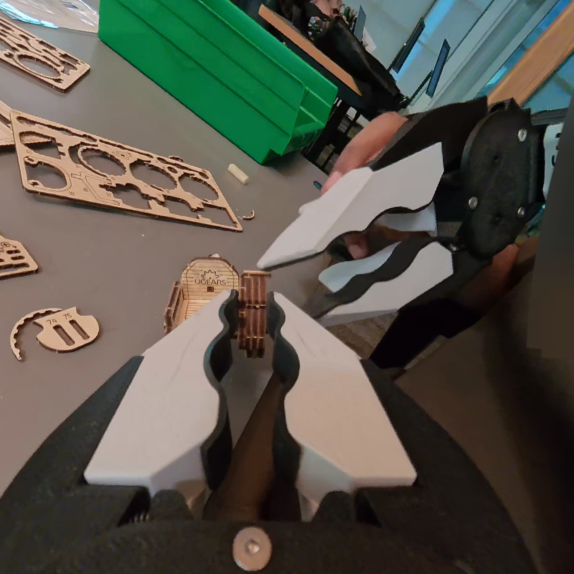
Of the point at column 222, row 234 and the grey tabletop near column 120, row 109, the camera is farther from the grey tabletop near column 120, row 109.
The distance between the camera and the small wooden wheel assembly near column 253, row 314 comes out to 0.139 meters.
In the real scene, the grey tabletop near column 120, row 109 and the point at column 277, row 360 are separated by 0.349 meters, point to point.
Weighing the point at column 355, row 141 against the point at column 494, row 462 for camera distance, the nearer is the point at column 494, row 462.
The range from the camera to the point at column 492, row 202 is 0.190 meters.
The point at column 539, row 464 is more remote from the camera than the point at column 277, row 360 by 0.058 meters.
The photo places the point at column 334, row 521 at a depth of 0.053 meters.
